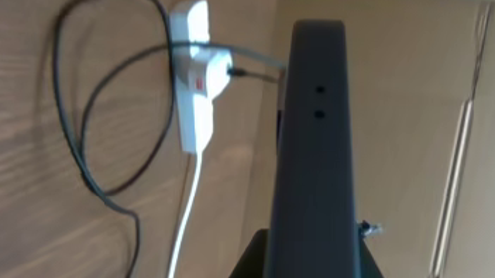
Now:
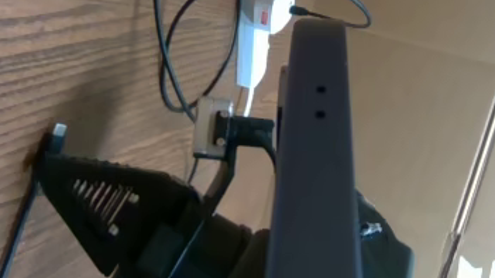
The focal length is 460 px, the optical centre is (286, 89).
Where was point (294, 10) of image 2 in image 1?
[232, 71]
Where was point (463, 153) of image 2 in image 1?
[432, 191]
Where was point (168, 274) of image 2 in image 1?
out of view
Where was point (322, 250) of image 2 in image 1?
on the gripper
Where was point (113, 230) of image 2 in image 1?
out of view
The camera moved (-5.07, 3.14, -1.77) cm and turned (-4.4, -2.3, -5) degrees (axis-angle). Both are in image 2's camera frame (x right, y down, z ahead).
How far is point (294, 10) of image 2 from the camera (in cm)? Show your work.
Match in image 1: (232, 71)
Lens distortion: small
With the camera's turn undone = (232, 71) rotated by (4.4, 2.3, 5) degrees = (254, 32)
Shift in x = 254 - 294 = -40 px
Pixels from centre = 254 - 286 = -32 px
Depth = (focal length · move right - pixels from centre · move ahead) / shift = (460 · (-5.07) - (-32) · (-1.77)) / (-40) = (-2332.2 - 56.64) / (-40) = -2388.84 / (-40) = 59.7 cm
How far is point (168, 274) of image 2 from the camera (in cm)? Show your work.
Match in image 1: out of view, so can't triangulate
Depth ≈ 25.9 cm
